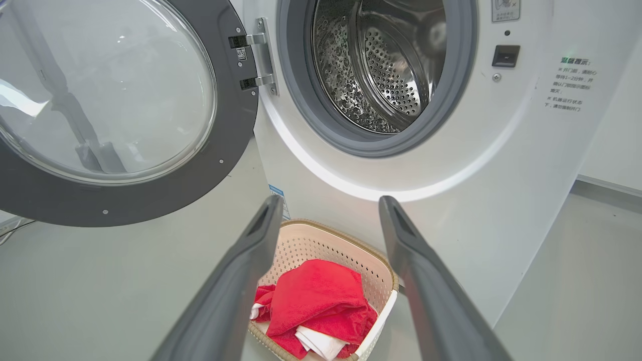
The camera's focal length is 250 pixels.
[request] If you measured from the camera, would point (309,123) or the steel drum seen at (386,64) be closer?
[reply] Point (309,123), I think.
